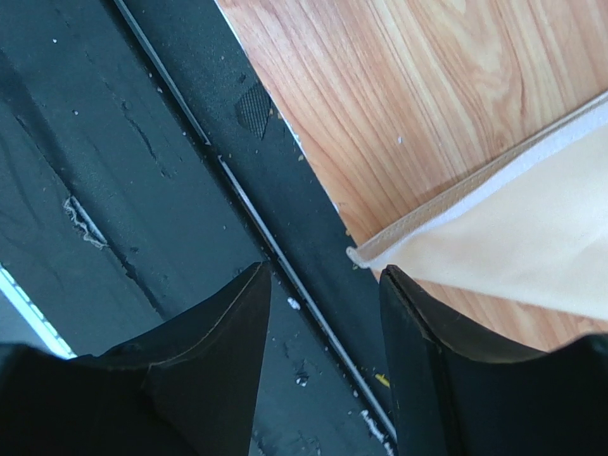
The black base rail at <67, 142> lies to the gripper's left.
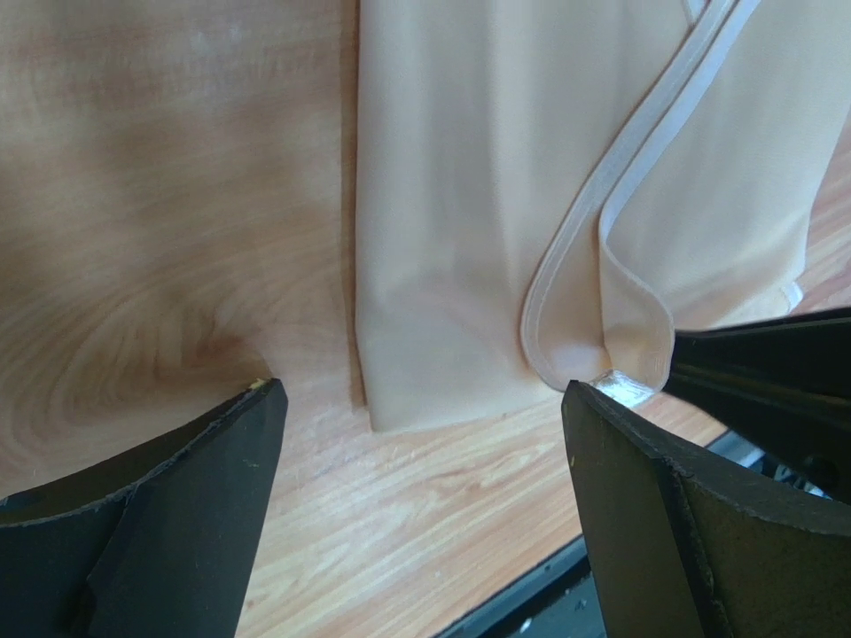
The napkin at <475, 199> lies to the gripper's right.
